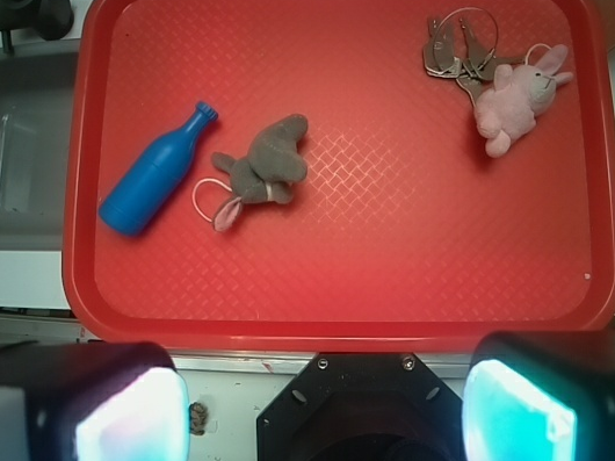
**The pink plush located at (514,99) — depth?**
It's roughly 25.7 centimeters from the lens.

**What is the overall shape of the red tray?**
Rectangular with rounded corners

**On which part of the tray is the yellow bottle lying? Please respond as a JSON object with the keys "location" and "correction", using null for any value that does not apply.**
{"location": "left side of the tray", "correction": "The bottle is blue, not yellow."}

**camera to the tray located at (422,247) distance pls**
Approximately 28.9 centimeters.

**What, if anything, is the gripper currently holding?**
The gripper is not holding anything.

